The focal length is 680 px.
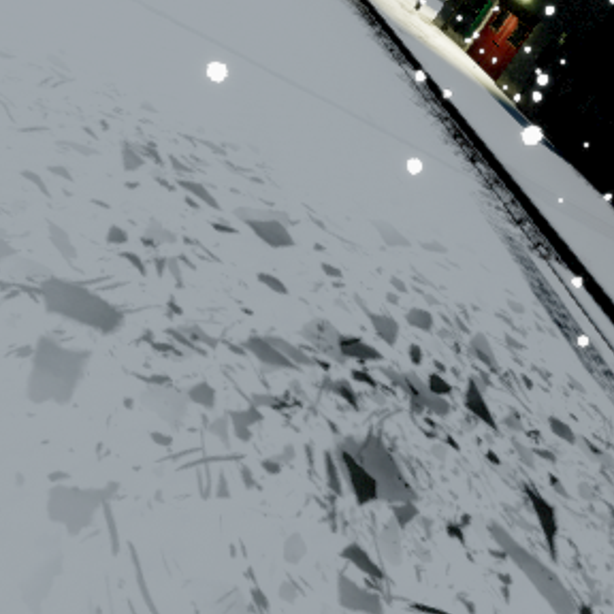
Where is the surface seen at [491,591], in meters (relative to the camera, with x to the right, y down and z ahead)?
(0.97, 1.44, 3.64)

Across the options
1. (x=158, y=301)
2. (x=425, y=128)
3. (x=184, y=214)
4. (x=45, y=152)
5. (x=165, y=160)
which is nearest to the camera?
(x=158, y=301)

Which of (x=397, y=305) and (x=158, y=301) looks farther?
(x=397, y=305)

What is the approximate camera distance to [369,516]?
3615mm

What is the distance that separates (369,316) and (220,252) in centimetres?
119

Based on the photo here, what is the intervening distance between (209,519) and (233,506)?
137 mm

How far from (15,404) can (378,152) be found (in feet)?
20.3

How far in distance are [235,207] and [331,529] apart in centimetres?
272

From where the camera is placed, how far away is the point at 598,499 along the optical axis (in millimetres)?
4819

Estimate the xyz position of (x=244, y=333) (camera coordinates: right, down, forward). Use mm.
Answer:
(-338, 132, 4223)

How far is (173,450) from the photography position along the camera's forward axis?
132 inches

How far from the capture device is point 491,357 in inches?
224

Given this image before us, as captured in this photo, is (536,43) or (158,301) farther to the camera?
(536,43)

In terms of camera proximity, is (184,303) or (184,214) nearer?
(184,303)

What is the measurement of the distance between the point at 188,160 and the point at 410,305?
211cm

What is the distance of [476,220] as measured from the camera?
8.51 metres

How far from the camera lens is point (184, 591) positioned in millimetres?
2870

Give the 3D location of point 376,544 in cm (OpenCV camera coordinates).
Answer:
(36, 113, 351)

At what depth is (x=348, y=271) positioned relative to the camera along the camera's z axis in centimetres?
554

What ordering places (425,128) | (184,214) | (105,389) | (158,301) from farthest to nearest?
(425,128) > (184,214) > (158,301) > (105,389)

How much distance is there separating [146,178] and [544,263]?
5630mm

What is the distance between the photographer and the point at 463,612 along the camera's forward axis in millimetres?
3440

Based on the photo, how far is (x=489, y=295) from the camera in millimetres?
6772
